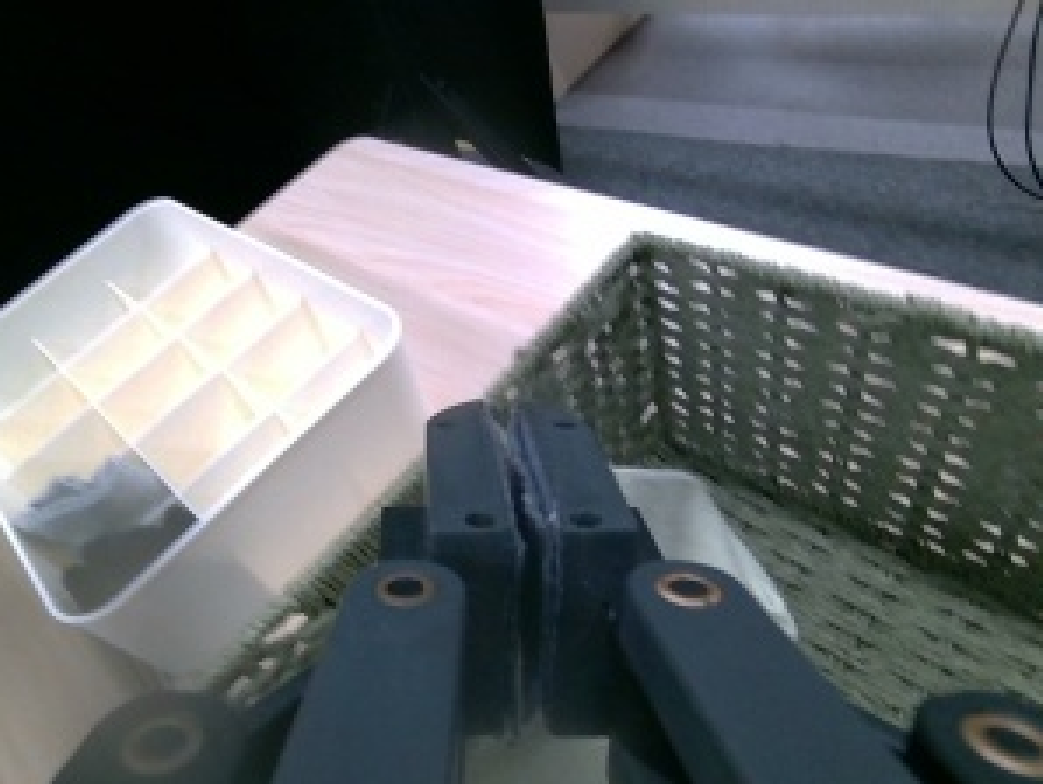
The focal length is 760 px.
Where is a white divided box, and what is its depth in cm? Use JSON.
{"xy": [180, 407], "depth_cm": 41.7}
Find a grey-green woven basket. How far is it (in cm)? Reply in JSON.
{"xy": [932, 449], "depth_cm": 24.5}
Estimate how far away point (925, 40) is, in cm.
152.6
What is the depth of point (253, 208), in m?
1.475
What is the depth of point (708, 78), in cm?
171.2
